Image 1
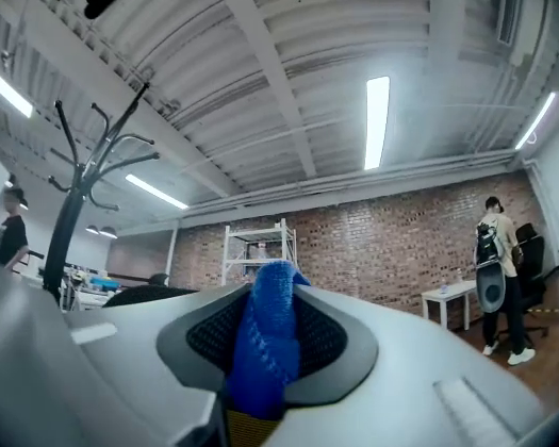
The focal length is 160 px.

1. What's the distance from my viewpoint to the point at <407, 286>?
200 centimeters.
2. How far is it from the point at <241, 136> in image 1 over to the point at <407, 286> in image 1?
324 centimeters.
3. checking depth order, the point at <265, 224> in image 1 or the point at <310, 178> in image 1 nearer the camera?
The point at <310, 178> in image 1.
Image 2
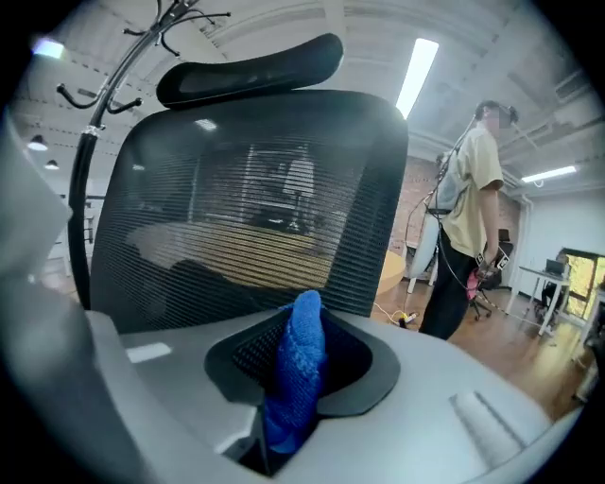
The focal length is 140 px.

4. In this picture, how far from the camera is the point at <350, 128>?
13 centimeters.
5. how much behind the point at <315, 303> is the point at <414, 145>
187 centimeters.
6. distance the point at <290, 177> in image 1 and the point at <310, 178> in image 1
51 centimeters.
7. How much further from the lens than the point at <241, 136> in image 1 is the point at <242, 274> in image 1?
87 centimeters.
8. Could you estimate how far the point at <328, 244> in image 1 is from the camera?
258 centimeters.
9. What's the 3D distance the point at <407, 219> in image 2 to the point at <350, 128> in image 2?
282 centimeters.
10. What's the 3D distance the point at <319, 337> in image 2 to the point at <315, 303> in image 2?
2 centimeters.
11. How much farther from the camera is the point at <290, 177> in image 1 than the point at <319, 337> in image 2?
284 centimeters.
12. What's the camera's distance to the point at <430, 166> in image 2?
203 centimeters.
